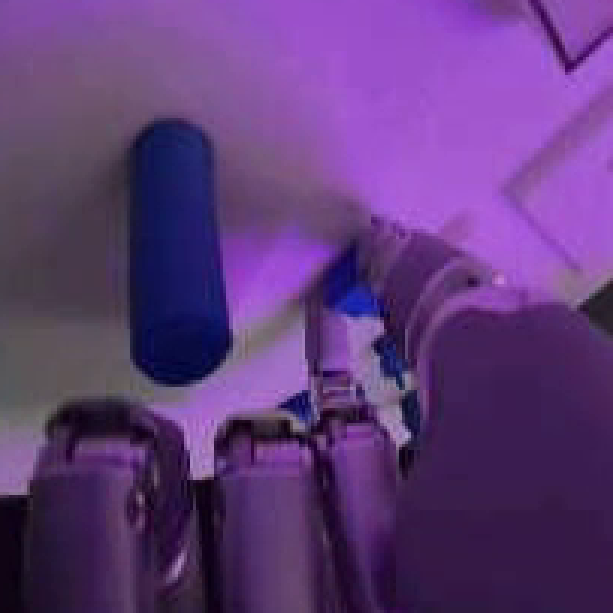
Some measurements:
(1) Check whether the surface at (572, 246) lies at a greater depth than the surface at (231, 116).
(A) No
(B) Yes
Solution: B
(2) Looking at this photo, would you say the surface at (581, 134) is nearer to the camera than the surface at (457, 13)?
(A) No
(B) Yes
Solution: A
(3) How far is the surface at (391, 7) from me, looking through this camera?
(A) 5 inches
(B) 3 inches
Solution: B
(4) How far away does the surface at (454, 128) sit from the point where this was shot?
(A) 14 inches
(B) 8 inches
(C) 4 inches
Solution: C
